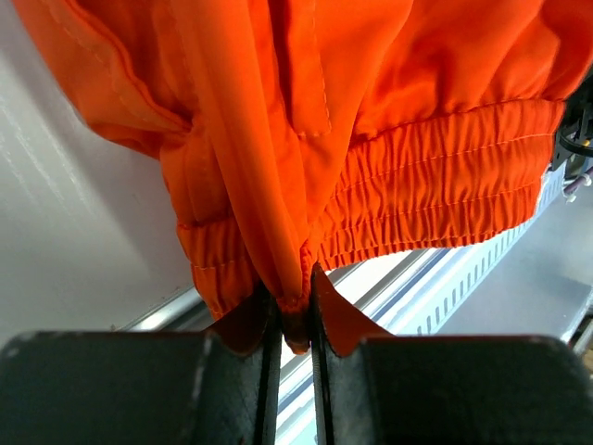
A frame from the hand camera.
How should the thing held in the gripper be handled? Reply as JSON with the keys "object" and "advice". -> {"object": "orange garment", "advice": "Keep a firm pinch on the cloth, lift it slowly and keep the loose folds from snagging on nearby edges."}
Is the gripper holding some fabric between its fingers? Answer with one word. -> Yes
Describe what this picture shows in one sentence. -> A dark two-fingered gripper pinches a bright orange garment with a gathered elastic band, with pale surfaces and metallic rails behind it.
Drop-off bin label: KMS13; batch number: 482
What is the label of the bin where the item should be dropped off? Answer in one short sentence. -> The drop-off bin label is KMS13.
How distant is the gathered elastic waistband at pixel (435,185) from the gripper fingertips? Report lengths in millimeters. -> Approx. 64 mm.
